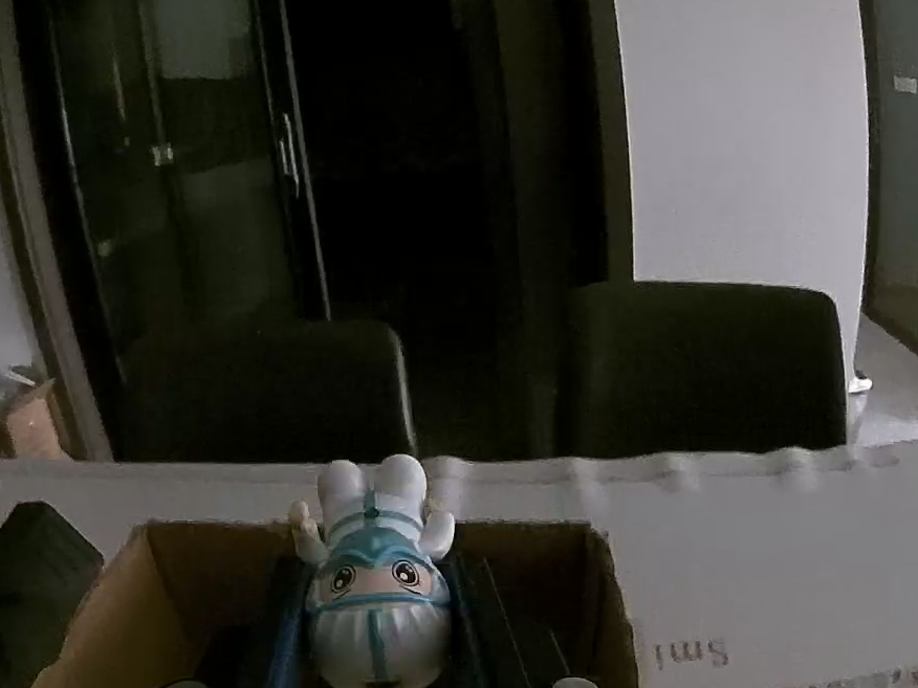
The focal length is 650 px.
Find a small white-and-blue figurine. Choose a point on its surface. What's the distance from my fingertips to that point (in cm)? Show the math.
Where the fingertips would meet: at (380, 584), depth ≈ 12.9 cm
Small white-and-blue figurine: at (379, 591), depth ≈ 10.1 cm
Ahead = object depth − fingertip depth = 10.1 − 12.9 = -2.8 cm
Right of the fingertips ≈ 0.0 cm
Down from the fingertips ≈ -0.7 cm
Total distance = √(ahead² + right² + down²) = √((-2.8)² + 0.0² + (-0.7)²) = 2.9 cm
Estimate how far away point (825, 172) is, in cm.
109.5
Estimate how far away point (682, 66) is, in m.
1.07
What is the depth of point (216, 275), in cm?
160.5
